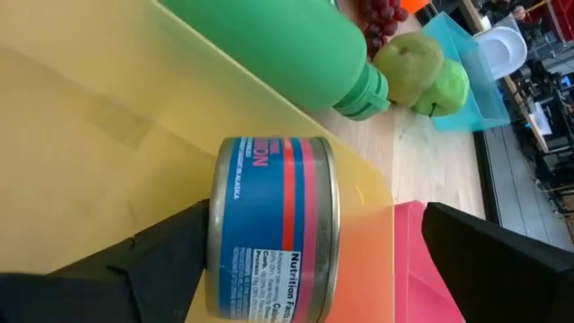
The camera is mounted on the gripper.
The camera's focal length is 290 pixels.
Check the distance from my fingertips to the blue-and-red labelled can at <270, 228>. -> 2.3 cm, roughly.
